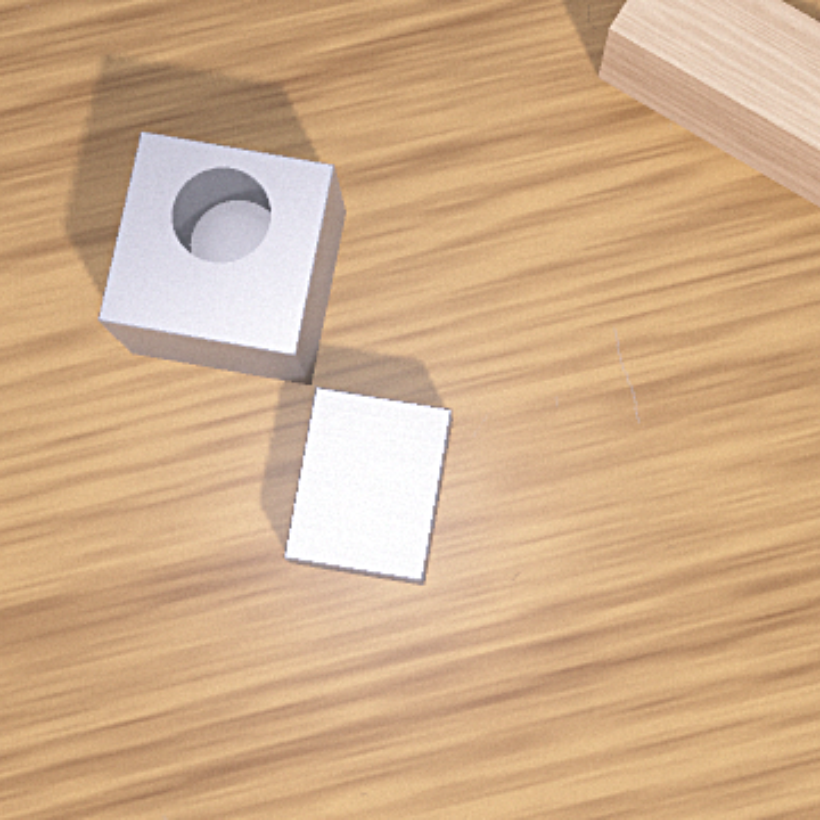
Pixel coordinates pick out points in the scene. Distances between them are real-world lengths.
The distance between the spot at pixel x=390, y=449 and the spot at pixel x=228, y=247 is 10 cm.
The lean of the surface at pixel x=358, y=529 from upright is 90°.
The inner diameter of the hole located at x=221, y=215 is 3 cm.
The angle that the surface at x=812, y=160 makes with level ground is 89°.
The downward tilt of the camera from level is 80°.
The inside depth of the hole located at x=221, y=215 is 4 cm.
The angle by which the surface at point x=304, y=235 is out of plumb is 89°.
